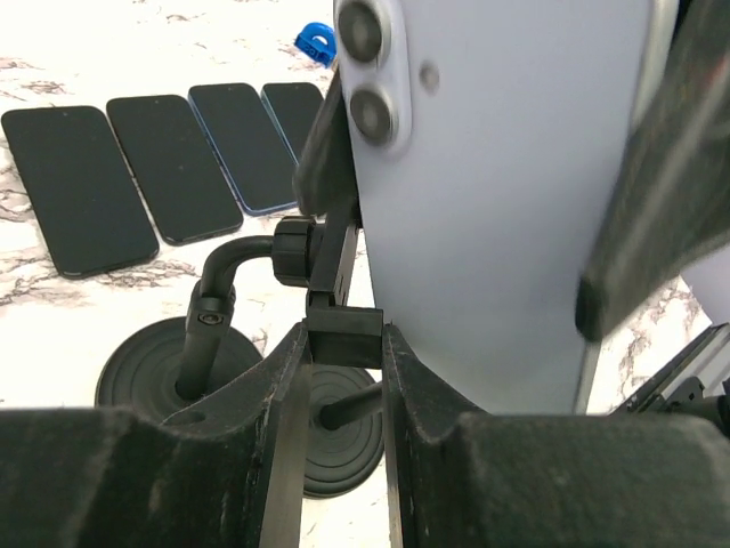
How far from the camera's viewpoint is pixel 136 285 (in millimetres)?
337

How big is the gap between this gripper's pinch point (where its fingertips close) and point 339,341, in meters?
0.014

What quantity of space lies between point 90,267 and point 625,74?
0.351m

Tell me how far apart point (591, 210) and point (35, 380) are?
0.334 metres

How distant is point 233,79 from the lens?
0.470 meters

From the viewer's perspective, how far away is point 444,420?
0.073 meters

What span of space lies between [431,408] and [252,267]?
1.082ft

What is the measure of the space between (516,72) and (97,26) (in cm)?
49.0

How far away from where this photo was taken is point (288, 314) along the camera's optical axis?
0.385 metres

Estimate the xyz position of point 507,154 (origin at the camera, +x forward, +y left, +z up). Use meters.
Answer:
(0.085, -0.027, 0.024)

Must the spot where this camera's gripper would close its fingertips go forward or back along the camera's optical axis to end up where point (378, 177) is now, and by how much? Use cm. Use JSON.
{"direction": "back", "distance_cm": 3.4}

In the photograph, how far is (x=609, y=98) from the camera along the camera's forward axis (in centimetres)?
6.9

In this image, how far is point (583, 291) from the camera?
7.0 centimetres

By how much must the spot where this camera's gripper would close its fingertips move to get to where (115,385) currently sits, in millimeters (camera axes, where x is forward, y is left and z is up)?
(142, 159, -51)

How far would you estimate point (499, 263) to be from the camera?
10.1 centimetres

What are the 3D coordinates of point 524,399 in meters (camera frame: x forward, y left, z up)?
(0.120, -0.042, -0.032)

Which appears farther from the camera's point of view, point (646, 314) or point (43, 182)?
point (646, 314)

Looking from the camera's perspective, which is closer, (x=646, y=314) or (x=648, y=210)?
(x=648, y=210)

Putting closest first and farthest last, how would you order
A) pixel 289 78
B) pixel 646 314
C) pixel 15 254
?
1. pixel 15 254
2. pixel 289 78
3. pixel 646 314

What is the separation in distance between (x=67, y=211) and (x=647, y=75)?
37.5 cm

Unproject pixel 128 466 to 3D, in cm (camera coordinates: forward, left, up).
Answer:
(3.7, 2.0, -1.6)

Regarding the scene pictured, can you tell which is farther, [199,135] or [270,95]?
[270,95]

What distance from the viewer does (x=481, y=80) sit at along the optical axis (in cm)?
8.1

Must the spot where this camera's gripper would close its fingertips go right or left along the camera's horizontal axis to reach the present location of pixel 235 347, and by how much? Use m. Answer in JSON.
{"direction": "left", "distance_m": 0.095}

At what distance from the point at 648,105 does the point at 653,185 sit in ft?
0.040

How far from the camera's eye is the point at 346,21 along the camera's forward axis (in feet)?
0.300

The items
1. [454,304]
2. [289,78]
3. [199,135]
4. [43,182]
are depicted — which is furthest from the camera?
[289,78]
